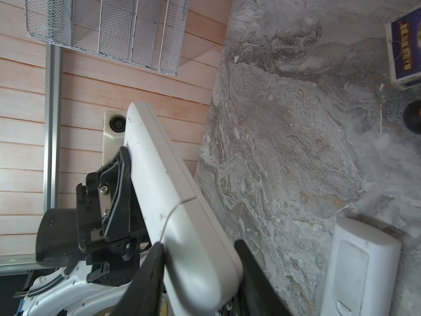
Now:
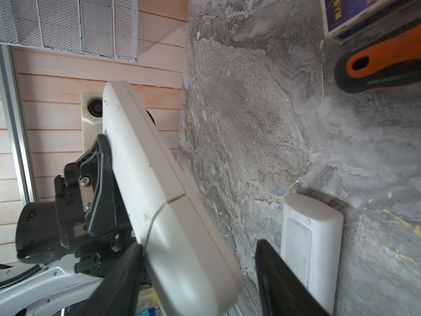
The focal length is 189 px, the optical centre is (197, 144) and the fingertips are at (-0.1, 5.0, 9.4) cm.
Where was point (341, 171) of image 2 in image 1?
[398, 201]
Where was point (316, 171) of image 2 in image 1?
[369, 199]
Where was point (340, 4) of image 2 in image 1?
[410, 58]
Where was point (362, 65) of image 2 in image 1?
out of view
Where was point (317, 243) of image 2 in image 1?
[374, 266]
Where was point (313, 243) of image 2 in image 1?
[370, 265]
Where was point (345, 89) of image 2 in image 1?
[414, 130]
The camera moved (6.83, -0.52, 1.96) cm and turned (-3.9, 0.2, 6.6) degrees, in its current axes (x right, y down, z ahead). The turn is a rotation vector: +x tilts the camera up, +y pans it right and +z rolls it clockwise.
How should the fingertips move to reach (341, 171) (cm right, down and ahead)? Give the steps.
Same point in image 1: (398, 201)
Lens distortion: small
With the camera's turn undone = (398, 201) rotated by (3.9, -0.2, -6.6) degrees = (398, 164)
Disparity in x = 398 − 341 = 57 px
Pixels from centre = 398 − 197 = 201 px
Depth = (focal length × move right − pixels from centre × move ahead) ÷ disparity = (189 × 6.83 − 201 × 1.96) ÷ 57 = (1290.87 − 393.96) ÷ 57 = 896.91 ÷ 57 = 15.7 cm
Right of the camera ≈ 12.1 cm
Down from the camera ≈ 2.0 cm
Offset = (right, down, depth) − fingertips = (12.1, 2.0, 15.7) − (-0.1, 5.0, 9.4) = (12.2, -3.0, 6.3) cm
Between the fingers? no
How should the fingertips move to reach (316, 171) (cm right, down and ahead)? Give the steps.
Same point in image 1: (369, 199)
Lens distortion: small
With the camera's turn undone = (369, 199) rotated by (3.9, -0.2, -6.6) degrees = (370, 166)
Disparity in x = 370 − 316 = 54 px
Pixels from centre = 370 − 197 = 173 px
Depth = (focal length × move right − pixels from centre × move ahead) ÷ disparity = (189 × 6.83 − 173 × 1.96) ÷ 54 = (1290.87 − 339.08) ÷ 54 = 951.79 ÷ 54 = 17.6 cm
Right of the camera ≈ 11.2 cm
Down from the camera ≈ 2.3 cm
Offset = (right, down, depth) − fingertips = (11.2, 2.3, 17.6) − (-0.1, 5.0, 9.4) = (11.3, -2.7, 8.2) cm
Between the fingers? no
